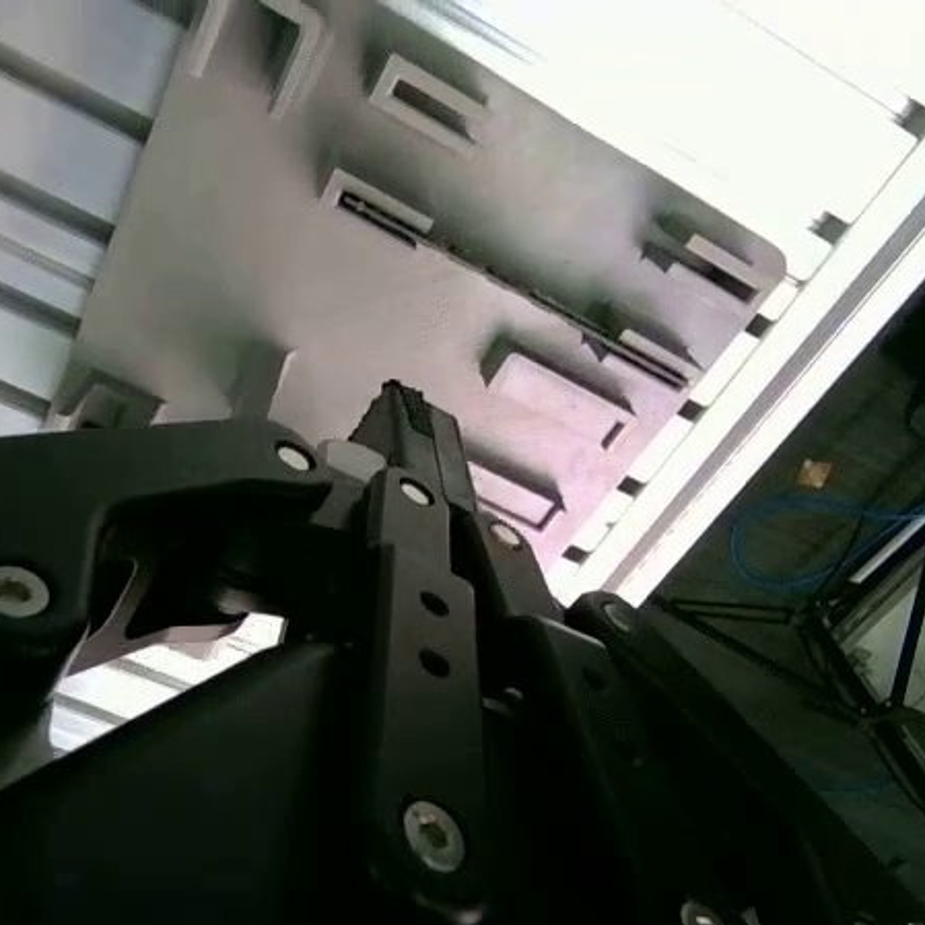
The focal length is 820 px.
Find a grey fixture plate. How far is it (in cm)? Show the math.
Pixel: (357, 211)
Endpoints: (139, 163), (699, 376)
Size in the image = √((699 − 139)² + (376 − 163)²) = 599 px
Physical size ≈ 20.6 cm
Depth = focal length × physical size / size in the image = 820 × 20.6 / 599 = 28.2 cm
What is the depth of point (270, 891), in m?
0.063
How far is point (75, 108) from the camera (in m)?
0.275
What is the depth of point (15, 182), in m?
0.288
